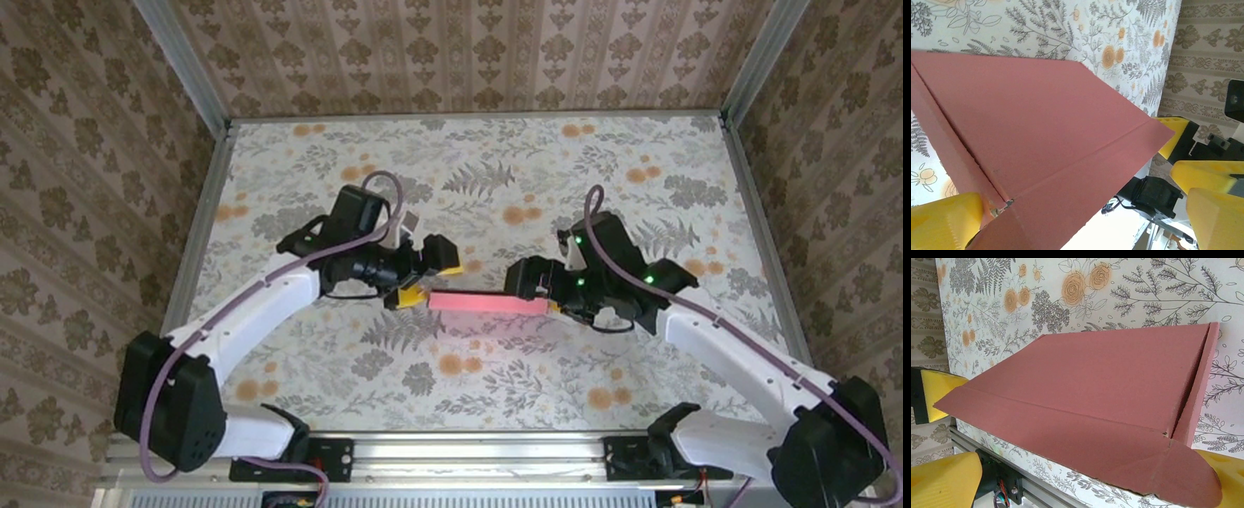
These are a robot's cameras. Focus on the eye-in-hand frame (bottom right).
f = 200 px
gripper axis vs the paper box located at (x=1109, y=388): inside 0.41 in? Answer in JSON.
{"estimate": false}
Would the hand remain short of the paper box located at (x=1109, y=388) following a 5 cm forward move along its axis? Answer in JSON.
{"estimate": false}
